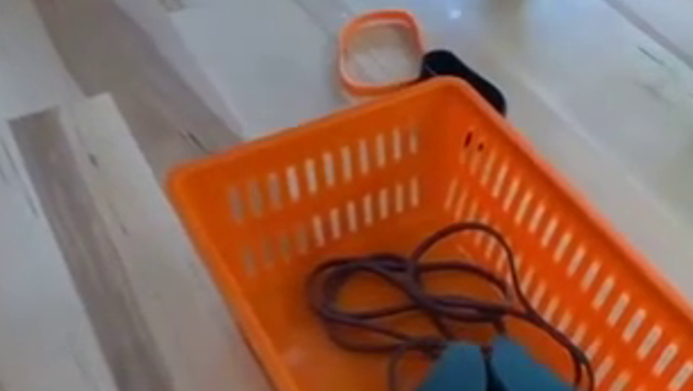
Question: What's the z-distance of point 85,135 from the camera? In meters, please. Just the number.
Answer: 0.332

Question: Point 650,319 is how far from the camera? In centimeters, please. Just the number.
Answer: 21.1

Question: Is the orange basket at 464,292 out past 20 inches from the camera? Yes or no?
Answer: No.

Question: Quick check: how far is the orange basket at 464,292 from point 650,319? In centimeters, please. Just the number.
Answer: 7.5

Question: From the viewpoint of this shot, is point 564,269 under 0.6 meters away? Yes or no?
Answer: Yes.

